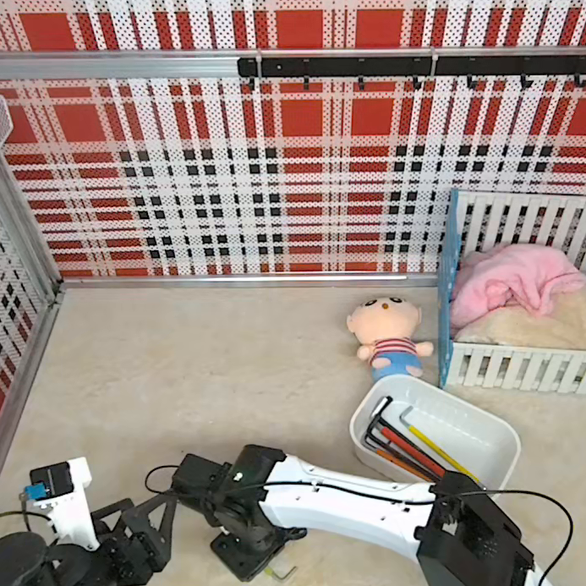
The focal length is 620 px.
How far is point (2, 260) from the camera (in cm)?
112.1
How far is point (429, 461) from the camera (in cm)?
97.2
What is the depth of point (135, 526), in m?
0.614
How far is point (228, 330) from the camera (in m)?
1.155
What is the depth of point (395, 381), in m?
1.009
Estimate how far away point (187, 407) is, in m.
1.058
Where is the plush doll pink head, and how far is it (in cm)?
(386, 327), 106.1 cm
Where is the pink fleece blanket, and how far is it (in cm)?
(490, 275), 100.8 cm
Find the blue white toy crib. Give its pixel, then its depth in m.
(534, 289), 1.015 m
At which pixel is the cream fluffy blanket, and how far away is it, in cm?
(583, 320), 105.9 cm
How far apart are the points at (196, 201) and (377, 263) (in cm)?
38.0
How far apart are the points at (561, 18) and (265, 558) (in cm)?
85.5
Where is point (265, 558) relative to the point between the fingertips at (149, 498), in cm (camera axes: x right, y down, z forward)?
12.5, 10.0, 8.9
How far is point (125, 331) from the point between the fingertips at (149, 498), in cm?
52.4
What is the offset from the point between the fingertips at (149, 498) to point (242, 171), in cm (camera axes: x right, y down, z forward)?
5.7, -48.0, 39.7
